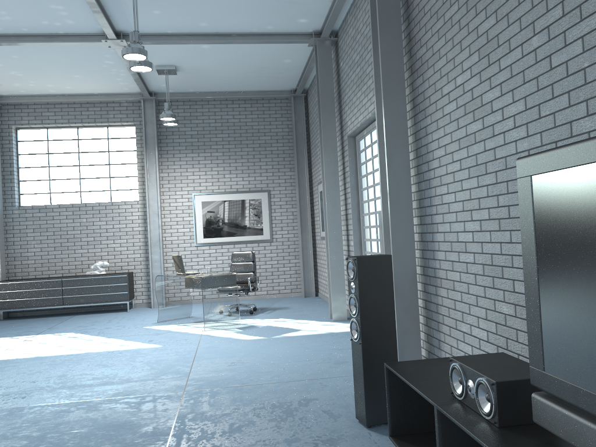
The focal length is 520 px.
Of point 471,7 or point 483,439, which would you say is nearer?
point 483,439

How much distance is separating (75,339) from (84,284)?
251cm

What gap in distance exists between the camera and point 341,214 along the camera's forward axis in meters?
7.50

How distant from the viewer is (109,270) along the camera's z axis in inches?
380

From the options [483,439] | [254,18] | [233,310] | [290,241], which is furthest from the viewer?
[290,241]

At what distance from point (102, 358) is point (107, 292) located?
3878mm

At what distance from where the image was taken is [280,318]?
7.56 metres

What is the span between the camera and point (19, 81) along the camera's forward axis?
8574 millimetres

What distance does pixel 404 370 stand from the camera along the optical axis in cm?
257

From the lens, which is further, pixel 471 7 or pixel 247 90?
pixel 247 90

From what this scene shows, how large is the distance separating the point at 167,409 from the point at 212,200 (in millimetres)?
6498

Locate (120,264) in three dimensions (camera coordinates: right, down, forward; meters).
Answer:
(-3.34, 0.77, 9.69)

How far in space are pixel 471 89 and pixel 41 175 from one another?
8.73 m

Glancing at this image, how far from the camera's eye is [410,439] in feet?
8.74

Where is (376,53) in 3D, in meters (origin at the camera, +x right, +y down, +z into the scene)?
(0.69, -1.49, 4.52)

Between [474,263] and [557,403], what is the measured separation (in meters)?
1.96

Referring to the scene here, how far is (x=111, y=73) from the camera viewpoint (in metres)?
8.40

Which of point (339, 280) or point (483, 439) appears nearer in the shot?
point (483, 439)

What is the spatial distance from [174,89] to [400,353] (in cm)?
707

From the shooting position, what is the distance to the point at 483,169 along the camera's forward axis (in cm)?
329

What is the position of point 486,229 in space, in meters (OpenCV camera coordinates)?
(1.20, 0.04, 3.29)

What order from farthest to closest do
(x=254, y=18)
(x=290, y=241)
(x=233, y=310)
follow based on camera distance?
(x=290, y=241) → (x=233, y=310) → (x=254, y=18)

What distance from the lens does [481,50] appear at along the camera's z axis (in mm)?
3228
